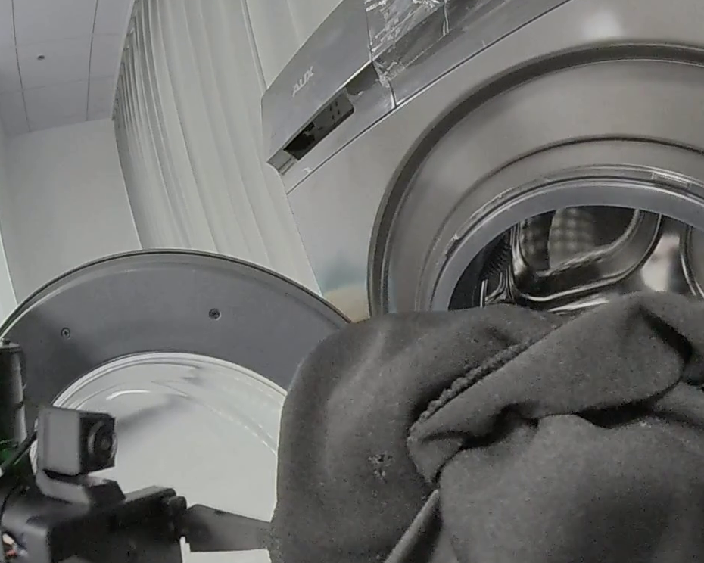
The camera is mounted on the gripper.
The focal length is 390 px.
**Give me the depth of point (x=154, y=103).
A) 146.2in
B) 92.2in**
B) 92.2in

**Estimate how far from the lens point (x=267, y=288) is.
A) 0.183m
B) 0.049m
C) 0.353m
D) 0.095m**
C) 0.353m

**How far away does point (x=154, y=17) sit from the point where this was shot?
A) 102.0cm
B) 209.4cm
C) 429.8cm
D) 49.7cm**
B) 209.4cm

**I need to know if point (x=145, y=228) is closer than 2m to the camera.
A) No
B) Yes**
A) No

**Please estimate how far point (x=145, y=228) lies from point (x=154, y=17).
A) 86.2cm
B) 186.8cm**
B) 186.8cm

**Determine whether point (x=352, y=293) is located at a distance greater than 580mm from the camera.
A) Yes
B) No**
B) No

